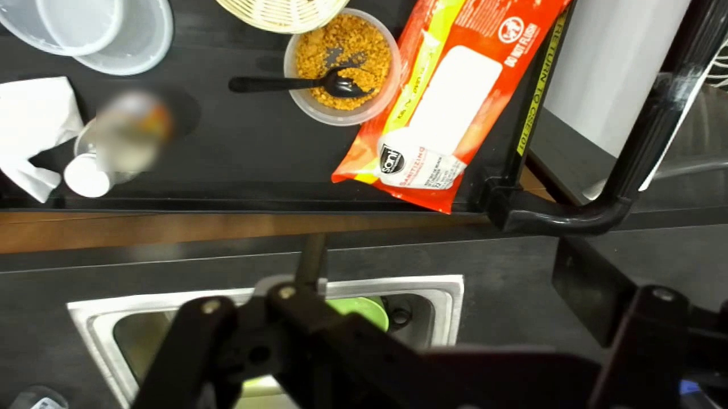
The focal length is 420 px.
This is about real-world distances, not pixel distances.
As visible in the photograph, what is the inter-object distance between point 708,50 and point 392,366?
435mm

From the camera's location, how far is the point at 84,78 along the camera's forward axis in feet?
1.436

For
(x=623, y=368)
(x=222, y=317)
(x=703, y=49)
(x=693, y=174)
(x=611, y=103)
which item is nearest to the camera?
(x=623, y=368)

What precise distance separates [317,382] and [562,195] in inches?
26.39

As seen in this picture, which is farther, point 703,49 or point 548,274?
point 548,274

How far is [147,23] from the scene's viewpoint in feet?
1.349

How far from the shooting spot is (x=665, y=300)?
0.369 feet

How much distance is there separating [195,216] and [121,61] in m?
0.233

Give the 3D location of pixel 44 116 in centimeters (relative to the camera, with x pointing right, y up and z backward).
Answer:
(-33.3, 9.2, -43.4)

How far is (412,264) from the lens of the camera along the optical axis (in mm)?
579

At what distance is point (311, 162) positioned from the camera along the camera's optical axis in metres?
0.516

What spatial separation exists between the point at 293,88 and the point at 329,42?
6.5 cm

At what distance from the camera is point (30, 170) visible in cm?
46.6

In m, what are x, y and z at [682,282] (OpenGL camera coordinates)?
(0.488, -0.120, -0.641)

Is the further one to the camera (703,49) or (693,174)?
(693,174)

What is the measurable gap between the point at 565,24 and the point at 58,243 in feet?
2.204

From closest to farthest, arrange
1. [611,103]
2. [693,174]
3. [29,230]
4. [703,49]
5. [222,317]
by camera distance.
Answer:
[222,317] → [703,49] → [611,103] → [29,230] → [693,174]

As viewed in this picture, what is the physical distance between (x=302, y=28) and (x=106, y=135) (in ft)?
0.654

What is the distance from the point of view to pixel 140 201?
20.59 inches

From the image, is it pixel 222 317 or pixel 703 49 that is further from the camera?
pixel 703 49

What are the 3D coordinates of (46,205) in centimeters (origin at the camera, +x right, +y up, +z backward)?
(-38.7, -0.1, -50.8)

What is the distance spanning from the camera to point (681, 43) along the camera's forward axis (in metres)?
0.371

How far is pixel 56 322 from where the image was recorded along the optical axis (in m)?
0.577
